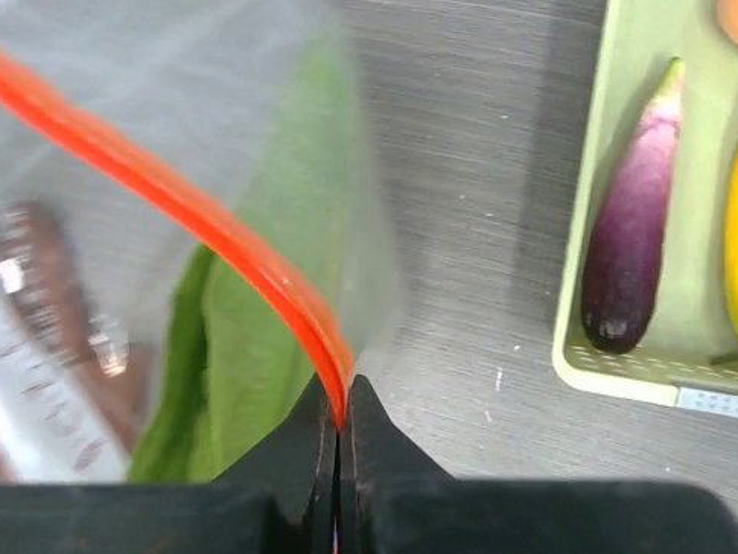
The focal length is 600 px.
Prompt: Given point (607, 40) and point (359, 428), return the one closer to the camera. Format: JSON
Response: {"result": "point (359, 428)"}

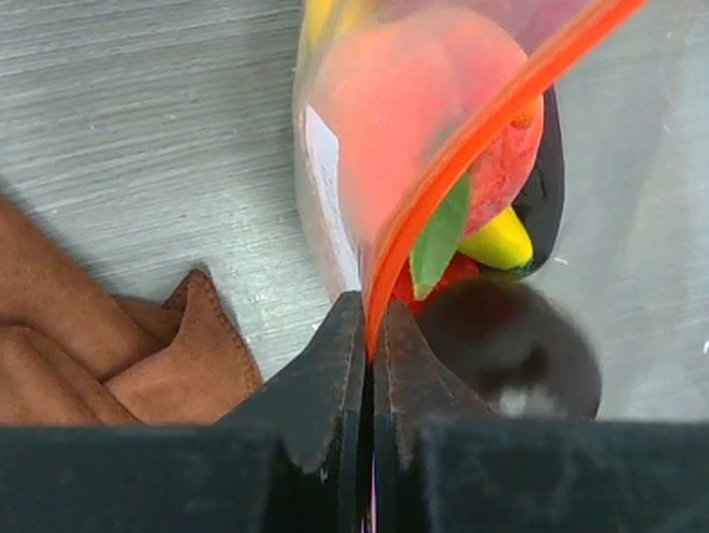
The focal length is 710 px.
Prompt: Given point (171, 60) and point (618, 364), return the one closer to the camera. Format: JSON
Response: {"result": "point (171, 60)"}

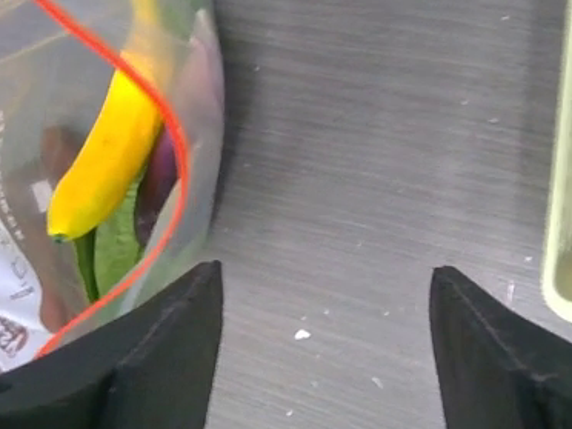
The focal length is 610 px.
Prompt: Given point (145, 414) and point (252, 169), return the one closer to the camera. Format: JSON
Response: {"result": "point (145, 414)"}

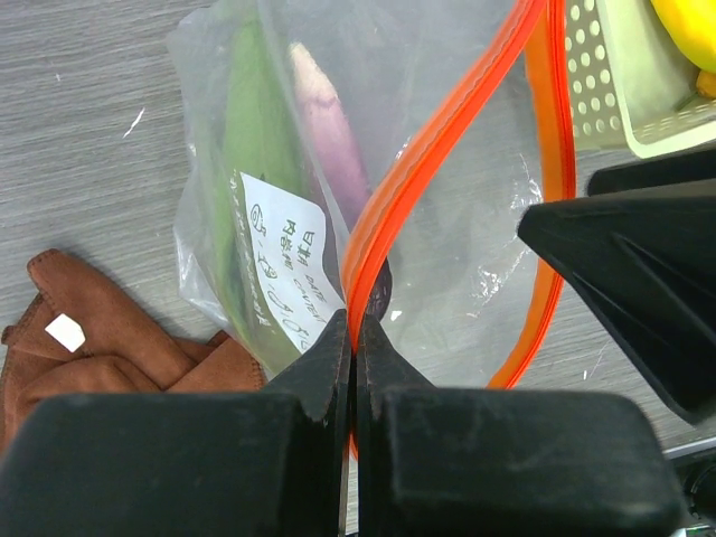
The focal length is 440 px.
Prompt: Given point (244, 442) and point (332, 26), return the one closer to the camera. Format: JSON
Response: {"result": "point (244, 442)"}

